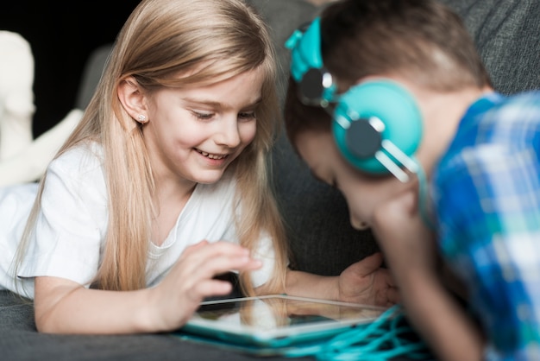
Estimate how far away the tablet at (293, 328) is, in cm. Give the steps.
Edge pixels: (186, 323), (371, 322)
Physical span: about 23.8 cm
Span in pixels = sqrt((371 - 186)^2 + (323 - 322)^2) = 185 px
Focal length: about 700 px
Distance from the camera = focal length * physical span / span in pixels = 700 * 23.8 / 185 = 90.1 cm
